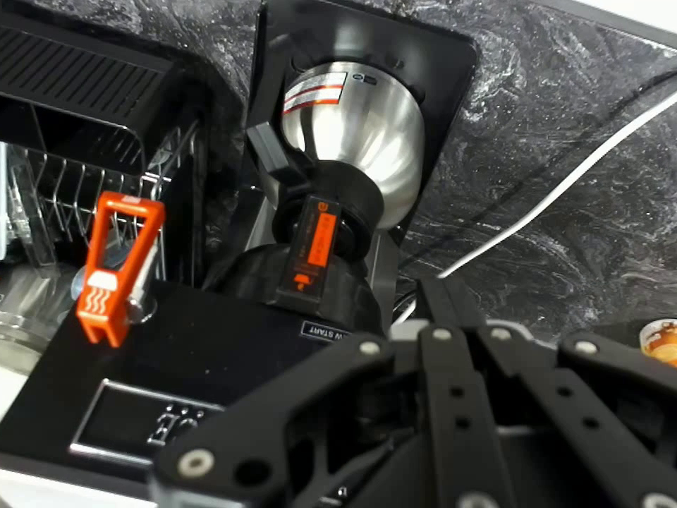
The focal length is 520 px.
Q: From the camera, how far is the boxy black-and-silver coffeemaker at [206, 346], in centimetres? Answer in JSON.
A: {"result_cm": 26.1}
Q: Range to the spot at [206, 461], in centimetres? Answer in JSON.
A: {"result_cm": 8.5}
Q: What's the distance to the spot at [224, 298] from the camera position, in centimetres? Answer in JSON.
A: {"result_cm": 28.1}
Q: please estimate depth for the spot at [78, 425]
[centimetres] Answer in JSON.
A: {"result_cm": 22.3}
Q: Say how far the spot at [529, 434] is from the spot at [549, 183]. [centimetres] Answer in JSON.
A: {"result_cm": 57.4}
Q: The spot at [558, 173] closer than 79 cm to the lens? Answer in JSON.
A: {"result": true}
